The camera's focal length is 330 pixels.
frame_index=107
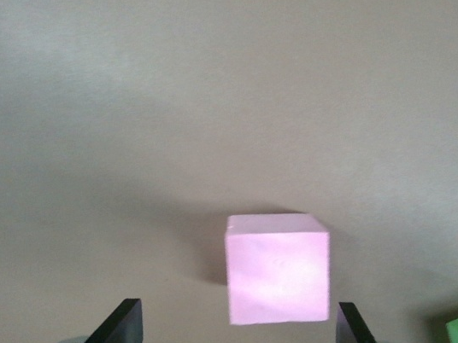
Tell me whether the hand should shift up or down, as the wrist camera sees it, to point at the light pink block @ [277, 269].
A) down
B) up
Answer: B)
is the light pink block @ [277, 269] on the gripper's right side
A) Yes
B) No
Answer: A)
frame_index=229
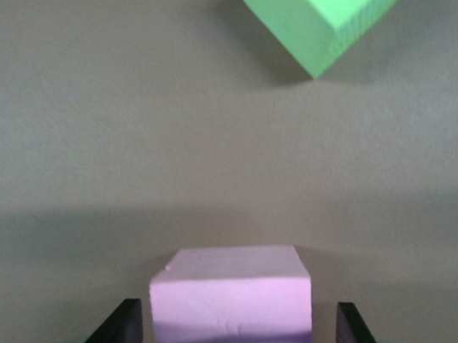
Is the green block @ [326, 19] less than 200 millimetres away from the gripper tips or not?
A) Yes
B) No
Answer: A)
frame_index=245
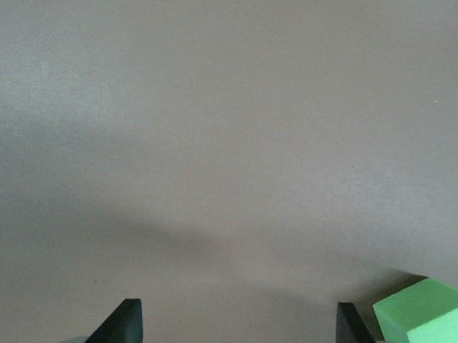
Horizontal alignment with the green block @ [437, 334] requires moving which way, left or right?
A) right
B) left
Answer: A)
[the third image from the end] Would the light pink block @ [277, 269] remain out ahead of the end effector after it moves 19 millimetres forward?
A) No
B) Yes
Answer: B)
